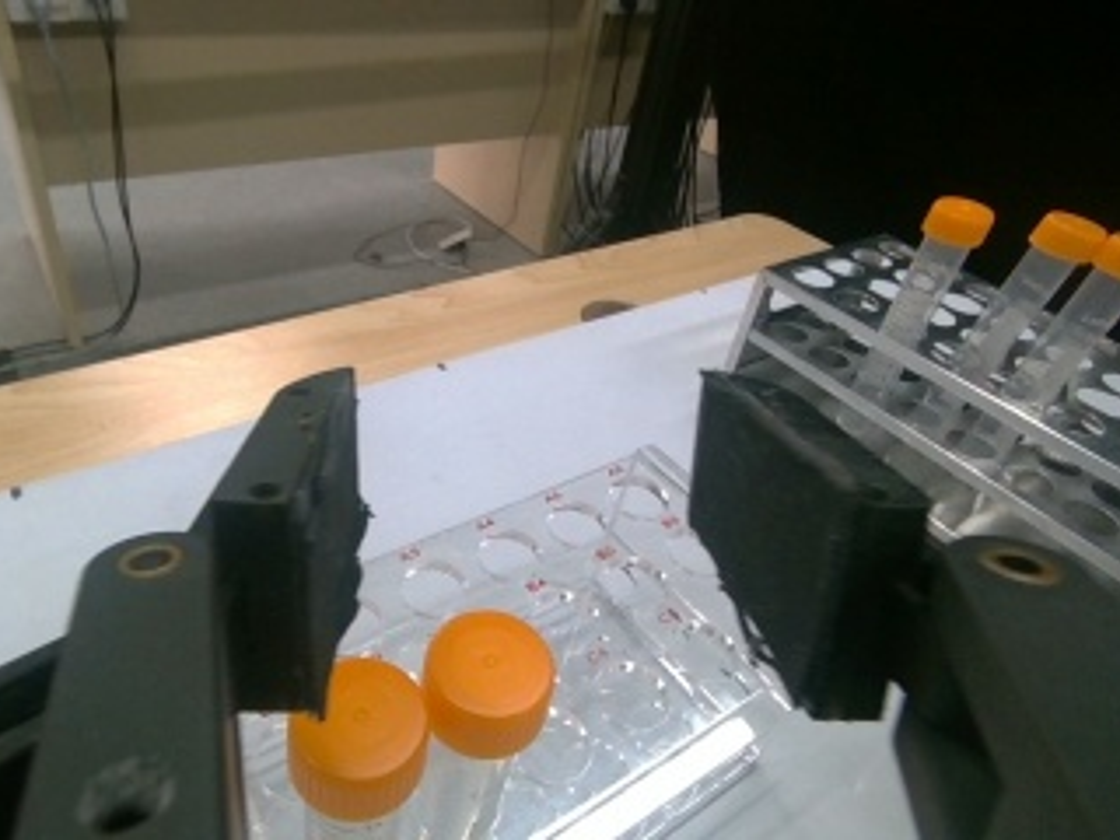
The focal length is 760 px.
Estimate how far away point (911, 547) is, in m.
0.073
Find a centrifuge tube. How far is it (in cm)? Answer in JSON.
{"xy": [960, 218], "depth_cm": 28.0}
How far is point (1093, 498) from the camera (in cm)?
27.8
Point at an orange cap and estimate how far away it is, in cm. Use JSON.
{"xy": [491, 659], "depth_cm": 12.0}
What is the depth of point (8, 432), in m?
0.354
